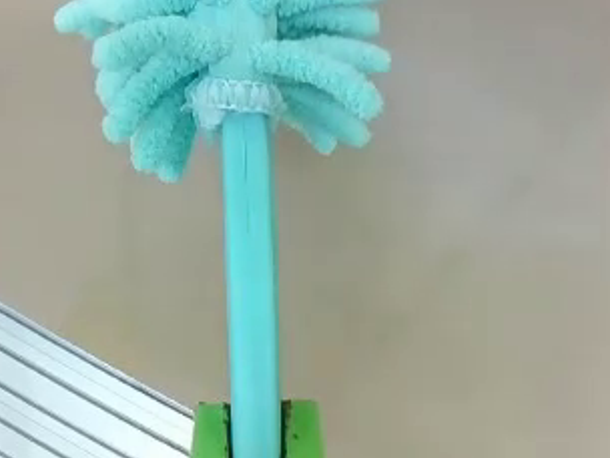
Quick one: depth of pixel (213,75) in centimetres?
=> 12.4
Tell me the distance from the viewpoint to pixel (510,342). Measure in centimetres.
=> 36.5
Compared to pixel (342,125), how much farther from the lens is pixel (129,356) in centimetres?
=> 23.8
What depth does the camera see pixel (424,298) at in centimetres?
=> 36.3
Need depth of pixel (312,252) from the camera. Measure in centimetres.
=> 36.2
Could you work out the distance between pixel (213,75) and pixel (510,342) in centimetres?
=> 28.4
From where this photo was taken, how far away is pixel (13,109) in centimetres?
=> 35.5
